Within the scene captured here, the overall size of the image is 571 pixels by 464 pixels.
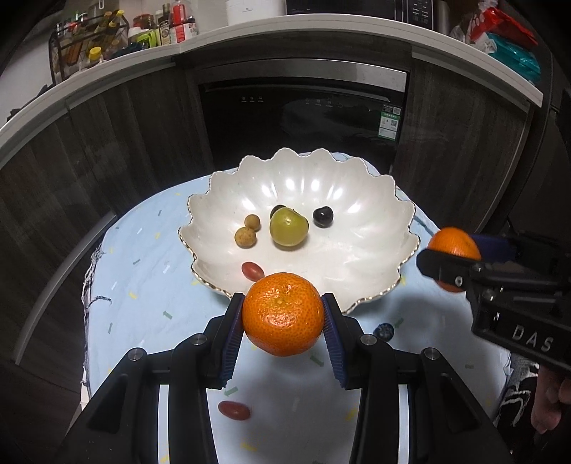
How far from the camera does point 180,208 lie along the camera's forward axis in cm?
36.1

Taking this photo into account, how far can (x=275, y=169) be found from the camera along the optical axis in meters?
0.343

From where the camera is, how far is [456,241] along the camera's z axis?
0.110 metres

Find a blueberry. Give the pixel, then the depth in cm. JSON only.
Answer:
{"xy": [383, 332], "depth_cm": 19.5}

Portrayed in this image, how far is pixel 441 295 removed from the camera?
22.0 centimetres

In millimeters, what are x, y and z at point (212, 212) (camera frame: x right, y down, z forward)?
(-97, -41, 290)

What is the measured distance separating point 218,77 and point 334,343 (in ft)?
2.256

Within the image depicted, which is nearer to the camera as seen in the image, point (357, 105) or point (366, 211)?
point (366, 211)

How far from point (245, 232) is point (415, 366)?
0.796 ft

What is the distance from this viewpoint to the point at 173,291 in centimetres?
25.0

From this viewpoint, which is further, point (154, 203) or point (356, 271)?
point (154, 203)

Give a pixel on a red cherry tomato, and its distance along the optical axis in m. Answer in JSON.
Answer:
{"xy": [252, 270], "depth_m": 0.246}

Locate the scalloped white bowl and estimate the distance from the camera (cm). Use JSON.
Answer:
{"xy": [360, 285], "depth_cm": 22.7}

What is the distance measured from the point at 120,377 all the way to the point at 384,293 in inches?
7.23

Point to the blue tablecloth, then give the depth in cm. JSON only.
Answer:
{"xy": [135, 271], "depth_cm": 26.9}

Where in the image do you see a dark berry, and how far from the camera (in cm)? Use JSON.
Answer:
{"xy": [323, 216], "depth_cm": 29.2}

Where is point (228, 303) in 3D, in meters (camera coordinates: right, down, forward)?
(-0.062, 0.069, 0.239)

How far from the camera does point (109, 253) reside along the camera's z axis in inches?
11.43

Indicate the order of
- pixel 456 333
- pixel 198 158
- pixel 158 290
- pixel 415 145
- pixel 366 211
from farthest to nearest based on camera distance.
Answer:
1. pixel 198 158
2. pixel 415 145
3. pixel 366 211
4. pixel 158 290
5. pixel 456 333

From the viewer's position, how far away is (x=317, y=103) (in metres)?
0.447

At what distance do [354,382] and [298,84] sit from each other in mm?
569

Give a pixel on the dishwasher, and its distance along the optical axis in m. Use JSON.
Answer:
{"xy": [303, 117], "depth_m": 0.492}

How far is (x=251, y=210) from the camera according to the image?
1.086ft
